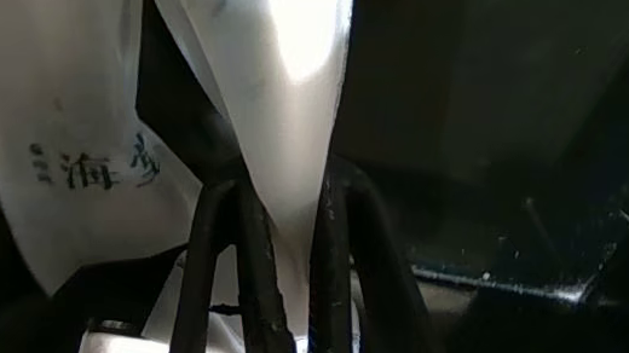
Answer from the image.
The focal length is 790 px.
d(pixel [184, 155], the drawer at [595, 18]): 81 millimetres
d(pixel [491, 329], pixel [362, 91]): 62 millimetres
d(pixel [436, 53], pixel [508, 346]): 67 millimetres
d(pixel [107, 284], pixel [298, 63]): 60 millimetres
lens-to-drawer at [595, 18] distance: 156 millimetres
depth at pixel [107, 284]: 141 millimetres
